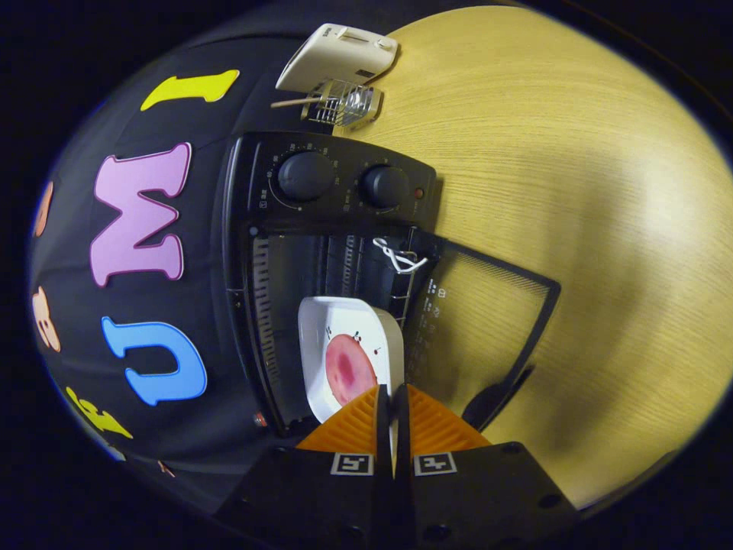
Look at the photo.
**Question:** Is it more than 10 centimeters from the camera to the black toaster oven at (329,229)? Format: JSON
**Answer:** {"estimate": true}

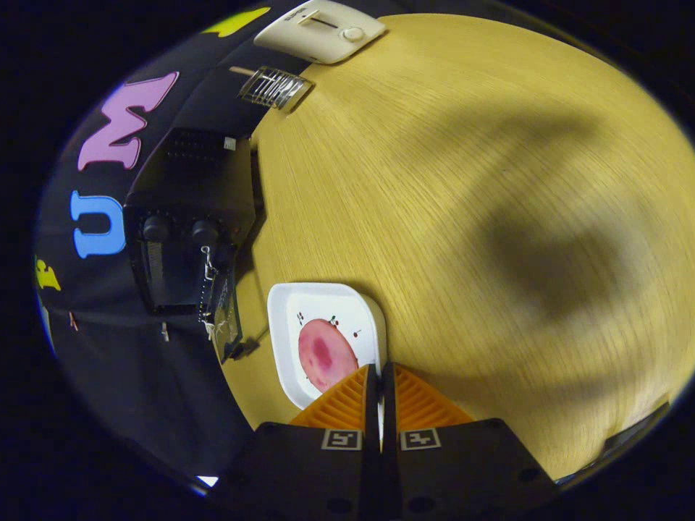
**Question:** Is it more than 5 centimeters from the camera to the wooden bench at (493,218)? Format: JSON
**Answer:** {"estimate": true}

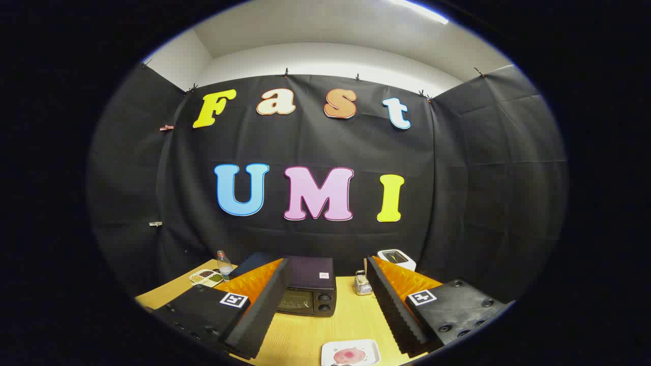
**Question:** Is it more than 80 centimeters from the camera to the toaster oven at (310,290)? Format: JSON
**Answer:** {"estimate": false}

